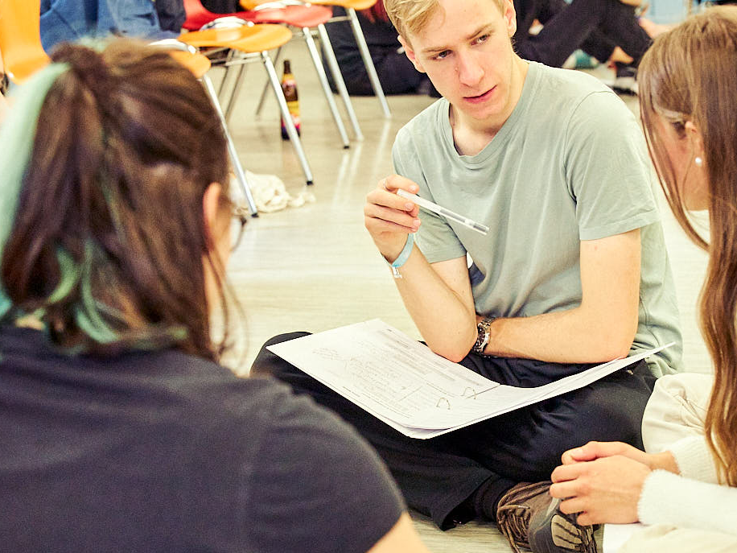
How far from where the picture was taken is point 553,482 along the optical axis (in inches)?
61.4

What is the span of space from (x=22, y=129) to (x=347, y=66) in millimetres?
5962

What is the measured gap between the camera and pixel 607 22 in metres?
5.77

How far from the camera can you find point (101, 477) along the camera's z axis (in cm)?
72

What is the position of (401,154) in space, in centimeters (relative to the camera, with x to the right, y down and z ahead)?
(6, -21, 203)

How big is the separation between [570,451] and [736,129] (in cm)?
52

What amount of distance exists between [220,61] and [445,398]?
10.5ft

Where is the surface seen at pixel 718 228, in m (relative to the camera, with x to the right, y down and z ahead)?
(0.38, -0.05, 1.26)

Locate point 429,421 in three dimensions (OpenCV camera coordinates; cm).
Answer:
(9, 21, 166)

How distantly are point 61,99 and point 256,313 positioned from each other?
2.22m

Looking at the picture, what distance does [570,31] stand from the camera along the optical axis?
5703 mm

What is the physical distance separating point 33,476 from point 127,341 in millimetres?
103

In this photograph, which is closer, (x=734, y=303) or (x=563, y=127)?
(x=734, y=303)

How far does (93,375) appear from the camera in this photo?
0.75 m

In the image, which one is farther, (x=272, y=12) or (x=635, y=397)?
(x=272, y=12)

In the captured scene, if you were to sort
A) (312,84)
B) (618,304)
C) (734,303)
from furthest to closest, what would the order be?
(312,84) → (618,304) → (734,303)

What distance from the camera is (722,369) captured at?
1.29m

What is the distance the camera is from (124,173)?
0.75 m

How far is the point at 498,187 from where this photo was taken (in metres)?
1.87

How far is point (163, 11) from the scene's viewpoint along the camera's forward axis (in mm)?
4547

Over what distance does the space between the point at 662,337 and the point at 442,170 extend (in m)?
0.46

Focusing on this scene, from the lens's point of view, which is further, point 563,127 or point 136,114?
point 563,127

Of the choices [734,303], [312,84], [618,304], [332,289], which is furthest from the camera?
[312,84]
